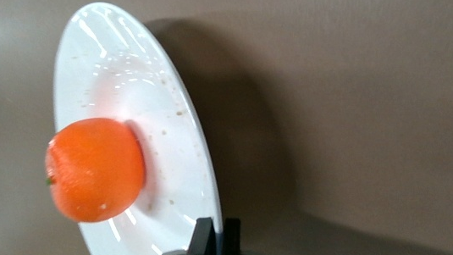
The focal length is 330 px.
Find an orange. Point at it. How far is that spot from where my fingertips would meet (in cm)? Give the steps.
Where the fingertips would meet: pixel (220, 239), depth ≈ 16.4 cm
Orange: pixel (96, 169), depth ≈ 21.6 cm
Ahead = object depth − fingertip depth = 21.6 − 16.4 = 5.2 cm
Right of the fingertips ≈ -8.6 cm
Down from the fingertips ≈ -2.7 cm
Distance = √(ahead² + right² + down²) = √(5.2² + (-8.6)² + (-2.7)²) = 10.4 cm
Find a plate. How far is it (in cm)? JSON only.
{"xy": [116, 74], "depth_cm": 23.2}
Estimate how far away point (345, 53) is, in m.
0.151
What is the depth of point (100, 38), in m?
0.217
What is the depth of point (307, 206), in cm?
17.9
